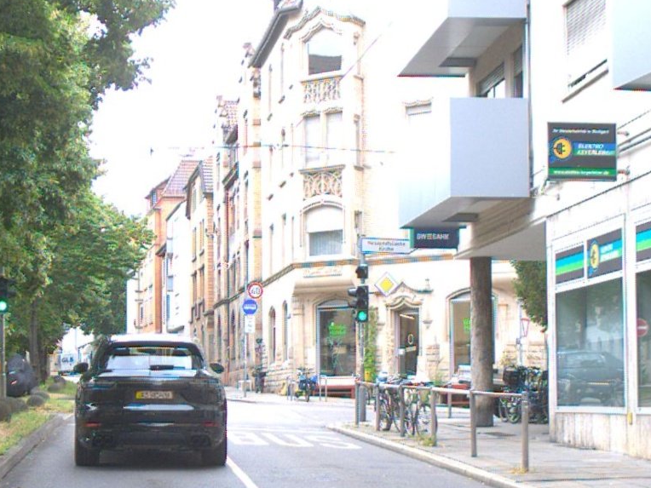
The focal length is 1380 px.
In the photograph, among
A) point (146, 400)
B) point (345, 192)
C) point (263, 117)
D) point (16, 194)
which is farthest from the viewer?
point (263, 117)

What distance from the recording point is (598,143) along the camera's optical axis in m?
19.3

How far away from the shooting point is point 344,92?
173 feet

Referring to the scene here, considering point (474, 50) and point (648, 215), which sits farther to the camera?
point (474, 50)

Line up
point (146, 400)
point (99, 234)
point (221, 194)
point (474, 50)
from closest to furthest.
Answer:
point (146, 400), point (474, 50), point (99, 234), point (221, 194)

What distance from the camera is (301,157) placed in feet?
176

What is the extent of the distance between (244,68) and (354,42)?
16.8 meters

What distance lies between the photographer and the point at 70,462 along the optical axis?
58.8 ft

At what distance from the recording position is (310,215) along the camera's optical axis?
5345cm

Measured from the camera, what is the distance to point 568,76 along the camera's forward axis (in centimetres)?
2232

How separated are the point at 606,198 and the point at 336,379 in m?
33.5

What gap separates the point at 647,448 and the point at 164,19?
887cm

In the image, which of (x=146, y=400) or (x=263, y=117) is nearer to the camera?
(x=146, y=400)

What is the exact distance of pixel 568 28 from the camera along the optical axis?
22345 mm

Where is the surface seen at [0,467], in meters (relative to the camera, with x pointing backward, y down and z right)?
(-15.38, 2.43, -3.71)

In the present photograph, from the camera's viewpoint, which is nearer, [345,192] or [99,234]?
[99,234]

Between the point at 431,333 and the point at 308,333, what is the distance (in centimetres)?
532

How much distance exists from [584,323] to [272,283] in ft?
123

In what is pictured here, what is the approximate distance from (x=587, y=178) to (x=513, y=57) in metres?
6.50

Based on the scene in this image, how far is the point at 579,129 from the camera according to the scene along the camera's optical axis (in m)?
19.3

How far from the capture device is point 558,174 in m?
19.2

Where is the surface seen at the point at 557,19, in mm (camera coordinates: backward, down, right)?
(-22724, -3418, 3691)

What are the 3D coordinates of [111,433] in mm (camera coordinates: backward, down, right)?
(-16575, 2210, -2614)
